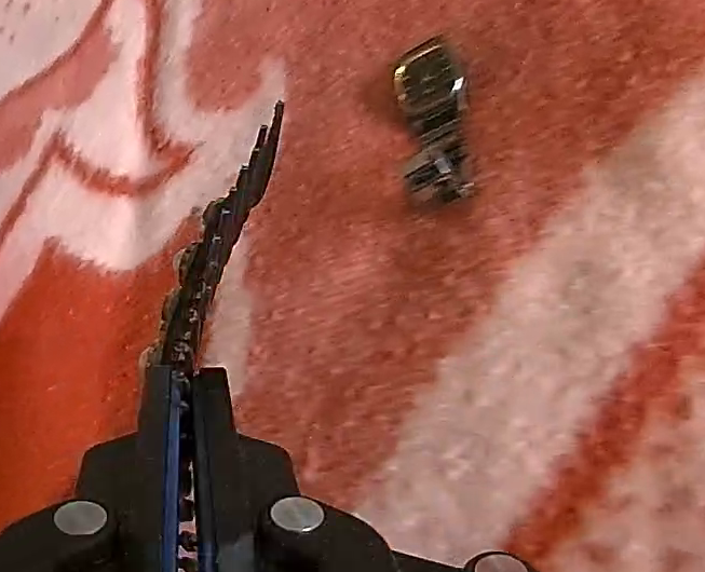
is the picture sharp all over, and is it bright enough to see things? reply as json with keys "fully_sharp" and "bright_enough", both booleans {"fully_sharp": false, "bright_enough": true}
So how far away from us is pixel (x=268, y=319) in this picture in m? Digits only. 0.235
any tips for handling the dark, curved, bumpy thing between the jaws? grip gently, don't bend it
quick q: pixel (x=208, y=363) under 0.5 meters from the cam? Reply YES or NO. YES
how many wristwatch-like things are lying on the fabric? just one
Are the camera and the black beaded hair comb @ (x=218, y=228) more than 0.3 meters apart? Reply YES or NO. NO
